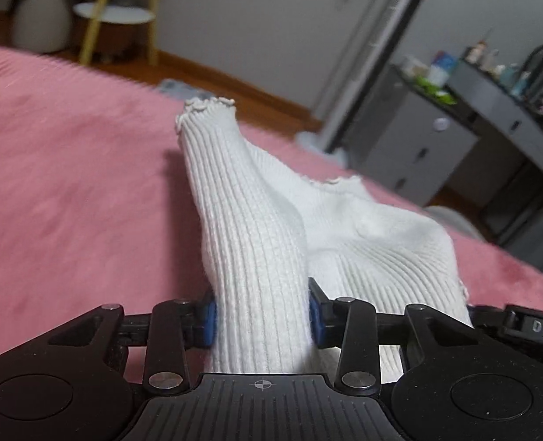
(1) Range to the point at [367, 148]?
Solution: Maybe 1.40 m.
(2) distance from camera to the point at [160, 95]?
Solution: 0.37 m, roughly.
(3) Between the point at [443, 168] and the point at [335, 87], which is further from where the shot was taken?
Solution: The point at [335, 87] is further away.
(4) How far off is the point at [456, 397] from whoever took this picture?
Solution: 0.05 m.
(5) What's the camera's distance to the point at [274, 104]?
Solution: I'd say 1.71 m.
